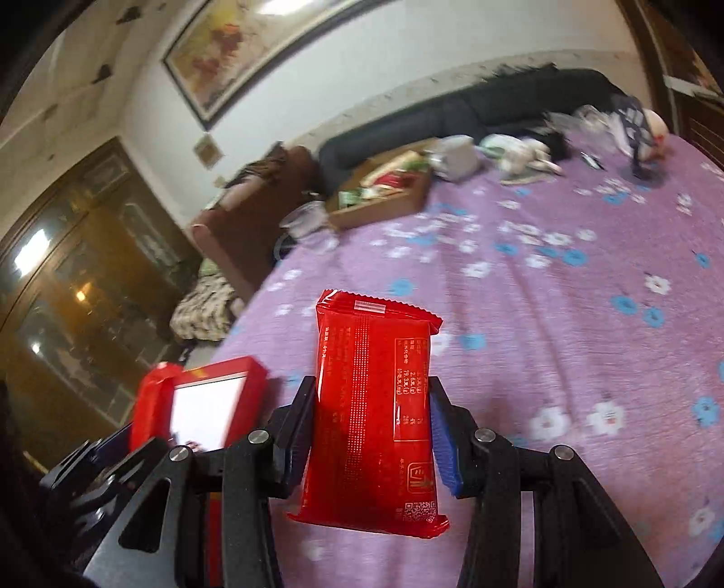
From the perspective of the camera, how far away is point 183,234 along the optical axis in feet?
8.849

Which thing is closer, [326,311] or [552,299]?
[326,311]

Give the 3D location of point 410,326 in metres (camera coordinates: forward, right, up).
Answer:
(0.123, 0.018, -0.007)

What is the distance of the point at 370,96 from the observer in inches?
51.23

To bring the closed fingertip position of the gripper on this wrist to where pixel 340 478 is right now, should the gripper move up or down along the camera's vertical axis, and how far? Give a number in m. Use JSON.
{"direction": "down", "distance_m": 0.024}

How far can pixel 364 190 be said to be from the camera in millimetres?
540

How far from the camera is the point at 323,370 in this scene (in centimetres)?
11.2

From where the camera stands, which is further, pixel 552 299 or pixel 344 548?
pixel 552 299

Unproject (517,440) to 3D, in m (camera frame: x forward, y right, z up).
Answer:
(0.139, 0.090, -0.078)

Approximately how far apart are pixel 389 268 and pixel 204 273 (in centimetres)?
264.5

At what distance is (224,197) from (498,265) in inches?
54.07

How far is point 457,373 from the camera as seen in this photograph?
7.62 inches

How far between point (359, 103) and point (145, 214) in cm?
263.7

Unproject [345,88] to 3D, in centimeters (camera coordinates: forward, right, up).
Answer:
(129.1, -14.4, 135.5)

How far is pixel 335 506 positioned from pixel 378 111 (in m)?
1.801

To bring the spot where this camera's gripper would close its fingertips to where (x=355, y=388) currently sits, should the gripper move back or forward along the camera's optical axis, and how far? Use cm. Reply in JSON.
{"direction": "back", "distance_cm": 2.2}

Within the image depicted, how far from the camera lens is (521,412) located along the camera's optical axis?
149mm

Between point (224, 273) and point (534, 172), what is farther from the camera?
point (224, 273)

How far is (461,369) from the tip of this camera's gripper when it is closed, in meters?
0.094

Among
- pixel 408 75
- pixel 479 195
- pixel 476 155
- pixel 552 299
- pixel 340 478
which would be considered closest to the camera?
pixel 340 478

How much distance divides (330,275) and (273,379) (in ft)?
0.531

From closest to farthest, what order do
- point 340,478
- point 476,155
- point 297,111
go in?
1. point 340,478
2. point 476,155
3. point 297,111

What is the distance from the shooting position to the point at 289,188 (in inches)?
57.93

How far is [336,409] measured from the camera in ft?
0.336

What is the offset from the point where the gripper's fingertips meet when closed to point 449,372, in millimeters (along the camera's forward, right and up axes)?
(69, 58, -9)

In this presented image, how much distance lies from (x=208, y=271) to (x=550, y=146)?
8.961 feet

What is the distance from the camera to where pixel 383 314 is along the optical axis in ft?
0.421
